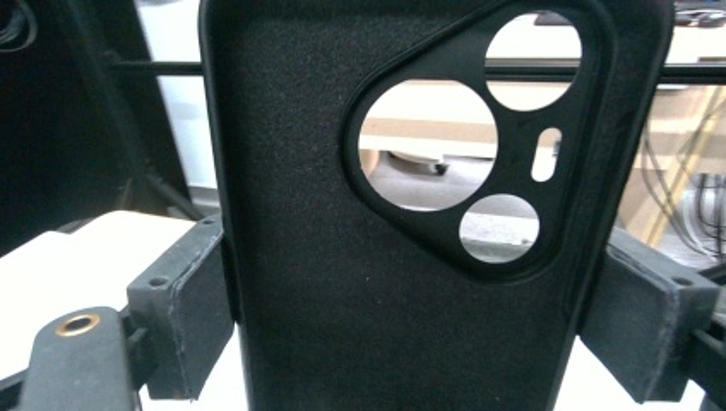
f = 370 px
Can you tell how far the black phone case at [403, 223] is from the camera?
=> About 0.077 m
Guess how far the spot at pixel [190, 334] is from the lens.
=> About 0.070 m
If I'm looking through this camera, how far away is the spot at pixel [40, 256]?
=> About 0.482 m
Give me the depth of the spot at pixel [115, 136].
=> About 1.352 m
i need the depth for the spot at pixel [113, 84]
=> About 1.279 m
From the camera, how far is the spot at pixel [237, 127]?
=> About 0.071 m
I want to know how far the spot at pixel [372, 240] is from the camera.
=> About 0.078 m
